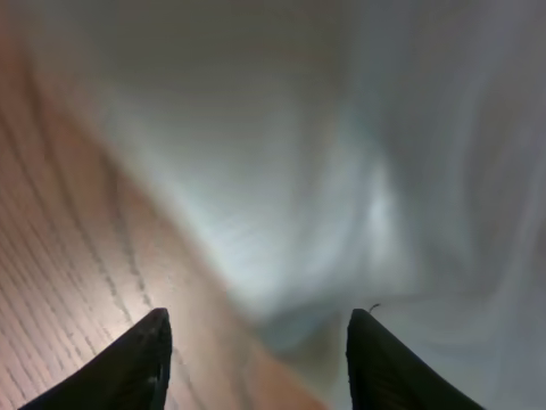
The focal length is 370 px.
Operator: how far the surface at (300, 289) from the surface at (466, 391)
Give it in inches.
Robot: Roughly 3.6 inches.
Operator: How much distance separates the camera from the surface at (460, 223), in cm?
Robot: Roughly 18.1 centimetres.
